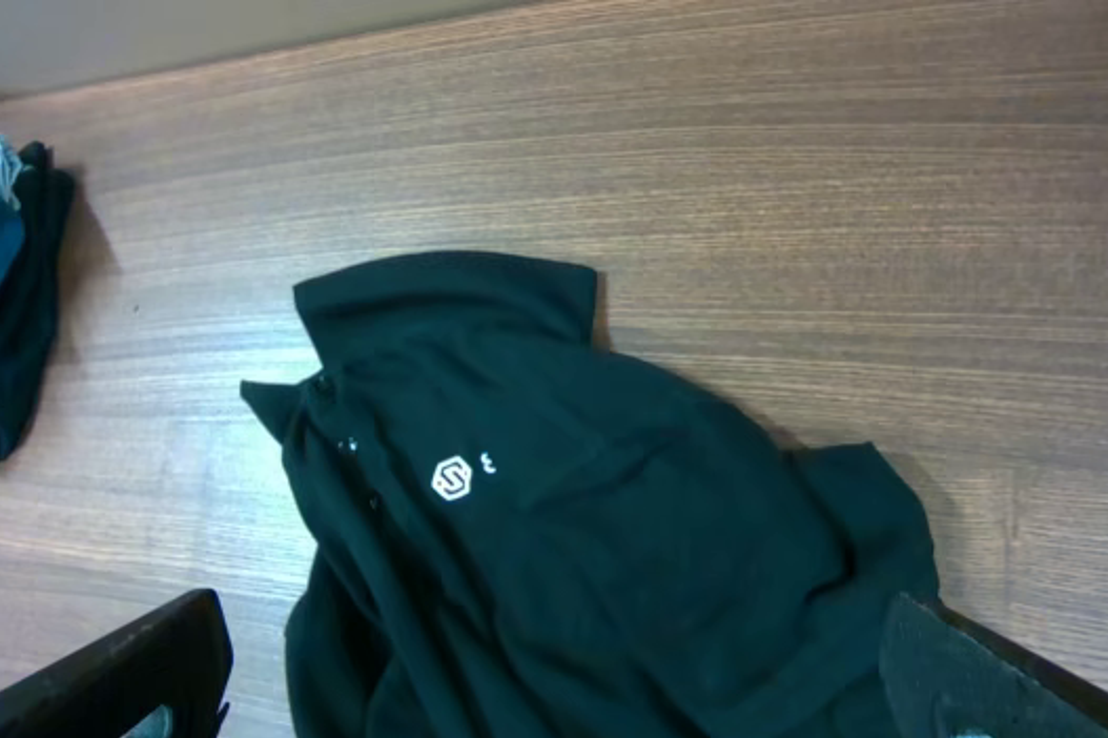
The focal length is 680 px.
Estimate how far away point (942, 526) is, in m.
0.30
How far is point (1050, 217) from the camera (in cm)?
31.4
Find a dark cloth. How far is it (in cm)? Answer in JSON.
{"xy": [621, 600], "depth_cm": 32.9}
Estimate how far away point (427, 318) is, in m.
0.39
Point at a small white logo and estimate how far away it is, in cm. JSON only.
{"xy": [453, 476], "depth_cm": 37.4}
